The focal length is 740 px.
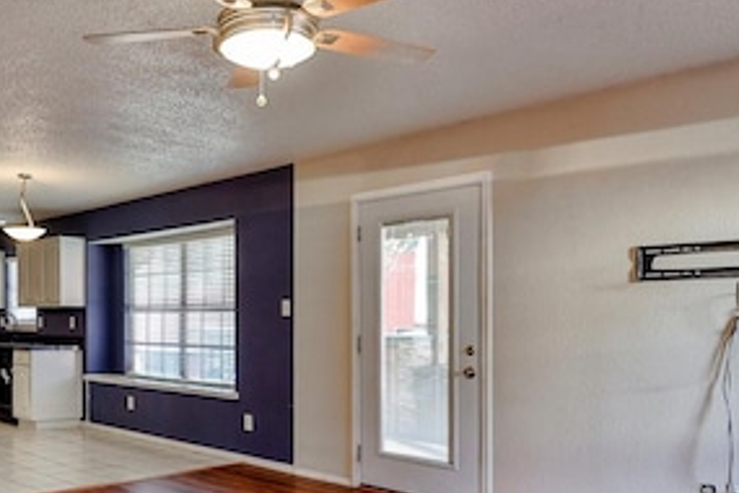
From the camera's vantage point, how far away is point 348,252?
18.3 feet

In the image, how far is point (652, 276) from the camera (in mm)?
4306

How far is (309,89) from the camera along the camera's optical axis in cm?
420

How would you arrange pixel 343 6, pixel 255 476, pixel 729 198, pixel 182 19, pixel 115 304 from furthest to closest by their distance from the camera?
pixel 115 304 > pixel 255 476 > pixel 729 198 > pixel 182 19 > pixel 343 6

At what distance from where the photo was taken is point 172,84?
394 centimetres

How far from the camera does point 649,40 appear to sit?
3.84 metres

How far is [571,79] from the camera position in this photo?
432cm

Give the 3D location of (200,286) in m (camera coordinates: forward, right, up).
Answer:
(7.05, -1.65, -0.39)

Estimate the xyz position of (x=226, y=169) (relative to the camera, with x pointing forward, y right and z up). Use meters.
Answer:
(6.15, -1.21, 0.63)

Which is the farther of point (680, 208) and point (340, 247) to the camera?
point (340, 247)

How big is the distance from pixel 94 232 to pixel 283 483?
3.97m

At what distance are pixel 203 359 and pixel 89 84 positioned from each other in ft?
12.0

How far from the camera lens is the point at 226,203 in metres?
6.48

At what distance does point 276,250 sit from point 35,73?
9.12 ft

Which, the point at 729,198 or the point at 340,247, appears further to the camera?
the point at 340,247

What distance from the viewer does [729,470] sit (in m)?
4.00

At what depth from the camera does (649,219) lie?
14.3ft

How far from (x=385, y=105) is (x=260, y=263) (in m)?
2.10

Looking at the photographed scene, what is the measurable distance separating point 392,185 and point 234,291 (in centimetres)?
192

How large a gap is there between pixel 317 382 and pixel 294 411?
351 millimetres

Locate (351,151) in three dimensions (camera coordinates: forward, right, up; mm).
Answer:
(5658, -185, 673)

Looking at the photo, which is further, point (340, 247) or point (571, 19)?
point (340, 247)

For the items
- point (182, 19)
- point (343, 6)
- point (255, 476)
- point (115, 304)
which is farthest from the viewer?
point (115, 304)
